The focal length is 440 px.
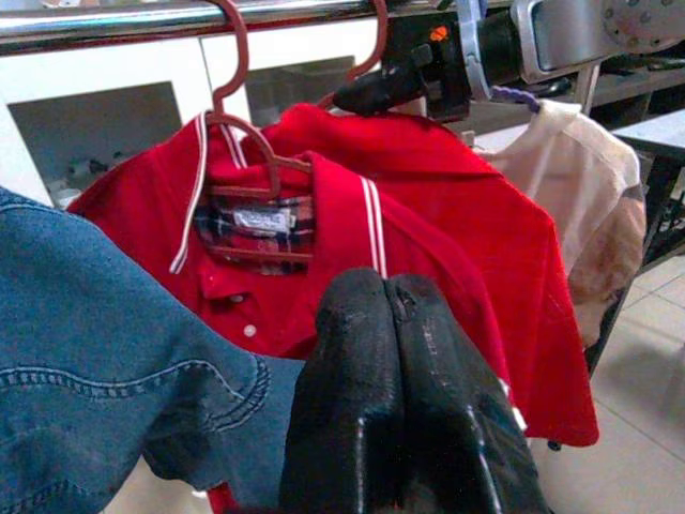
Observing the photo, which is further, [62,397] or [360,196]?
[360,196]

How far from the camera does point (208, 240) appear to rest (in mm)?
355

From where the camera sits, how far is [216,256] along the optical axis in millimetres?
359

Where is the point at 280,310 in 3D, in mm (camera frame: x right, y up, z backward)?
(-54, -43, -359)

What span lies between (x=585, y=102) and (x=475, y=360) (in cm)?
63.3

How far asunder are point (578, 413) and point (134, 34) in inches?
19.79

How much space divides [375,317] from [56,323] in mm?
204

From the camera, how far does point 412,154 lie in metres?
0.350

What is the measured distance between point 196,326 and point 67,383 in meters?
0.073

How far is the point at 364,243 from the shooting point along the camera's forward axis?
0.309 m

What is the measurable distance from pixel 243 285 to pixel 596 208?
34.0 centimetres

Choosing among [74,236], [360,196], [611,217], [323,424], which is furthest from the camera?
[611,217]

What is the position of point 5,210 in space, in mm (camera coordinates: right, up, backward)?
(-152, 21, -192)

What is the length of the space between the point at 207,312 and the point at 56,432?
5.73 inches

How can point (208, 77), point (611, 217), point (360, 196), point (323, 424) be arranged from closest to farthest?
point (323, 424) → point (360, 196) → point (611, 217) → point (208, 77)

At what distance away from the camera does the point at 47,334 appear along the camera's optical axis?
213mm

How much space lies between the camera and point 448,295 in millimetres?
325

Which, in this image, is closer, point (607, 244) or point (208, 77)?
point (607, 244)

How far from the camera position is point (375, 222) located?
12.04 inches

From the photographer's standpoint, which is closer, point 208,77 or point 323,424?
point 323,424

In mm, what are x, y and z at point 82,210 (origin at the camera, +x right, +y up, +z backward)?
(-215, 39, -351)

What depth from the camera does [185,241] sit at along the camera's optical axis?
11.60 inches

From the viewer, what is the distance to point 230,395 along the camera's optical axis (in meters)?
0.257
